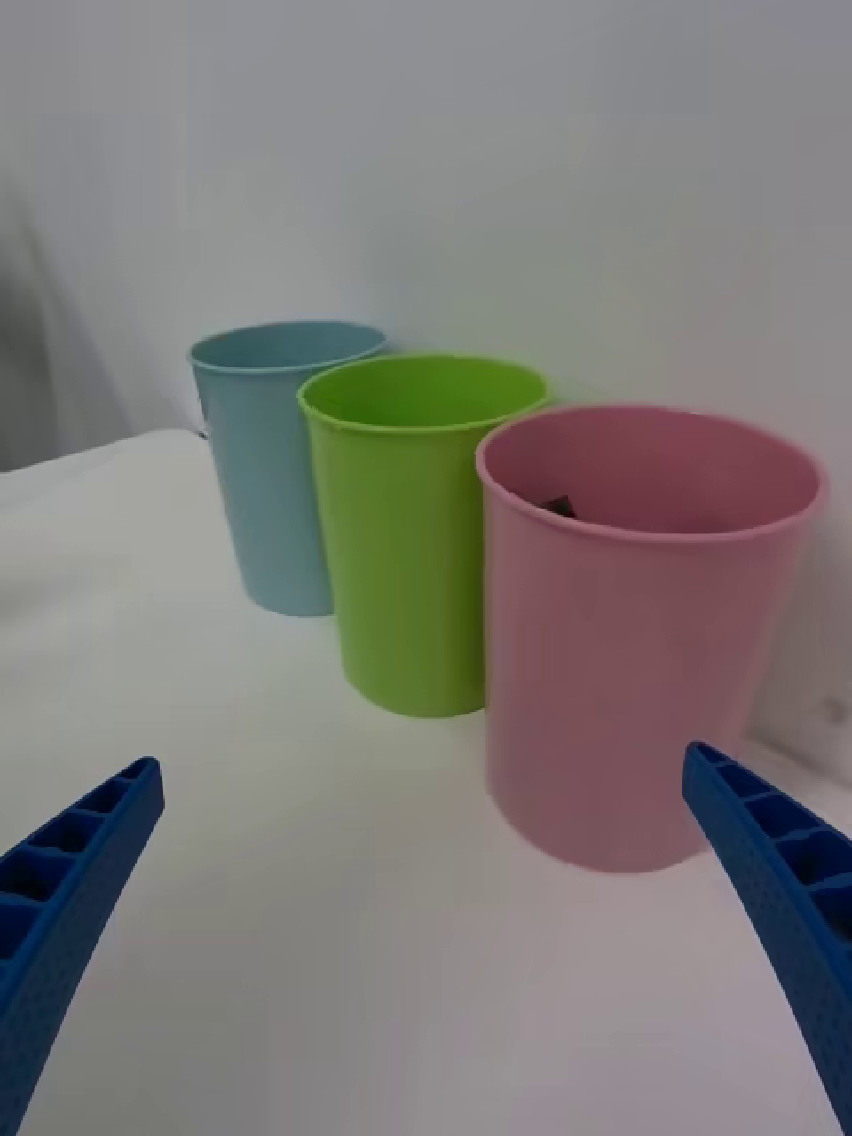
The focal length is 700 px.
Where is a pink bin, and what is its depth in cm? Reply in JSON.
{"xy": [675, 574], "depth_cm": 28.3}
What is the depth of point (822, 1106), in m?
0.297
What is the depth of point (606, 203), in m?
0.421
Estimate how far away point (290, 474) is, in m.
0.547
